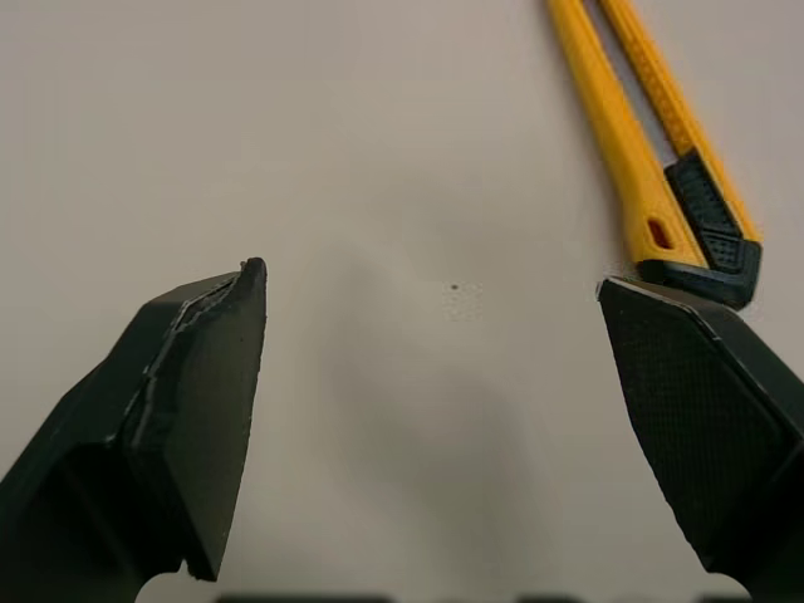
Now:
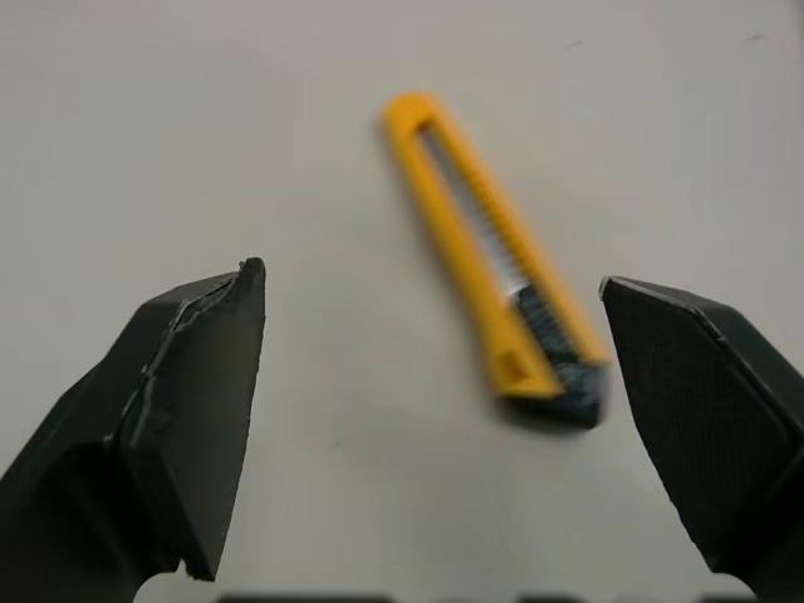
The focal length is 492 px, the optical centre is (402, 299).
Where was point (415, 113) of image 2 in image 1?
out of view
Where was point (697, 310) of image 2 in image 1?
on the gripper
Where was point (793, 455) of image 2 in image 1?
on the gripper
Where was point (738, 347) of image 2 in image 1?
on the gripper
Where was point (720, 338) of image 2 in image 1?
on the gripper
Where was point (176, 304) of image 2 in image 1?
on the gripper
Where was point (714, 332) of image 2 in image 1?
on the gripper
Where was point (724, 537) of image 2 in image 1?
on the gripper
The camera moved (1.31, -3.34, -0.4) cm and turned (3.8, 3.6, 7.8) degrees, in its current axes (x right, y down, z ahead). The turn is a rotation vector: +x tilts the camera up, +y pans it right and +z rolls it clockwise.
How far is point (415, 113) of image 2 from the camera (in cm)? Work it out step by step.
Same point in image 1: out of view, so can't triangulate
Estimated depth ~ 20.3 cm
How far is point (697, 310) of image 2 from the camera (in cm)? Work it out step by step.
Same point in image 1: it moves with the camera, so can't triangulate
Estimated depth ~ 7.0 cm
